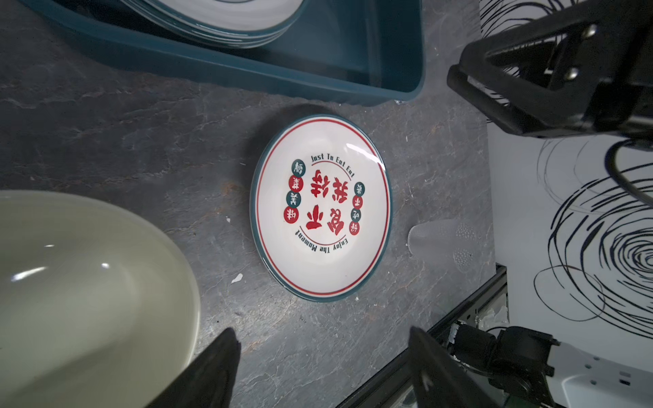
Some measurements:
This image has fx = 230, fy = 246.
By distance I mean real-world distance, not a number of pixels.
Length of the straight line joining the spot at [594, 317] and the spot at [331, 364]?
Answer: about 643 millimeters
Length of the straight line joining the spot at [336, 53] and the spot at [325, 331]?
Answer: about 329 millimeters
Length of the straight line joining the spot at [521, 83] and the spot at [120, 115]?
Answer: about 289 millimeters
